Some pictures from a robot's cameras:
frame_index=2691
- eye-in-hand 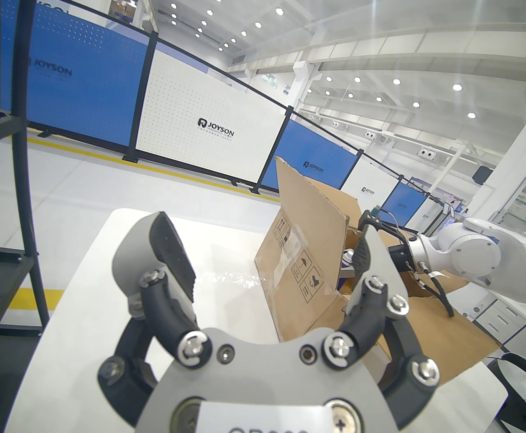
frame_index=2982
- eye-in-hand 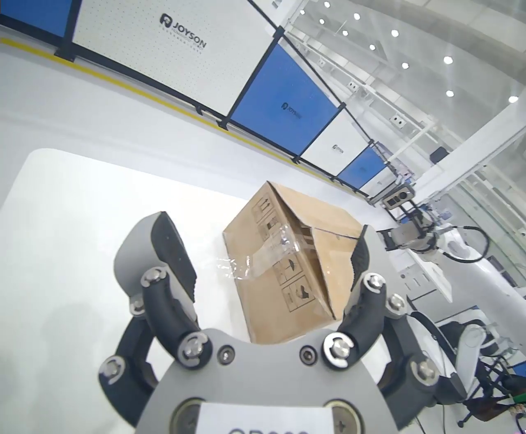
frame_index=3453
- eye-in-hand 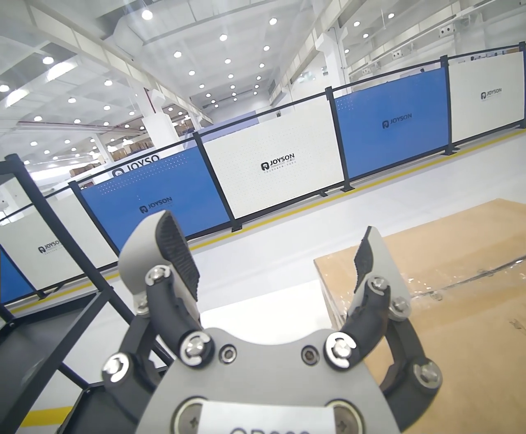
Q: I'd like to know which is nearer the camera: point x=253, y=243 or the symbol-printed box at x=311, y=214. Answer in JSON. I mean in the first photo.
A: {"value": "symbol-printed box at x=311, y=214"}
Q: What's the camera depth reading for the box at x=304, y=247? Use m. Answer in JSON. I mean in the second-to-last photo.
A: {"value_m": 0.278}
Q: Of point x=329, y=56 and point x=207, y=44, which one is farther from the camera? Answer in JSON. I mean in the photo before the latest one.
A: {"value": "point x=329, y=56"}
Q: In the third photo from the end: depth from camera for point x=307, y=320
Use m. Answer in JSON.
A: {"value_m": 0.281}
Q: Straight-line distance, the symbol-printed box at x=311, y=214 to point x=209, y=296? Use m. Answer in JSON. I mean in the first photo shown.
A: {"value_m": 0.241}
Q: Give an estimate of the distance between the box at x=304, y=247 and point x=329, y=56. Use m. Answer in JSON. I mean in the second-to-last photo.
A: {"value_m": 7.188}
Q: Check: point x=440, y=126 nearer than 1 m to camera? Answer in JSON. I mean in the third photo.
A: {"value": false}
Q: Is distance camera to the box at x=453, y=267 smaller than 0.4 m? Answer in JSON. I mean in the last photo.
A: {"value": true}
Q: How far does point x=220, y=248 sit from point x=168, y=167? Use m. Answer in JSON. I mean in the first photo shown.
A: {"value_m": 2.088}
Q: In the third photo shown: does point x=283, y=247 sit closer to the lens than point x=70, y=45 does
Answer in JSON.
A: {"value": true}
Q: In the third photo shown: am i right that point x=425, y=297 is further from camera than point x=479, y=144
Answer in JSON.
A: {"value": false}
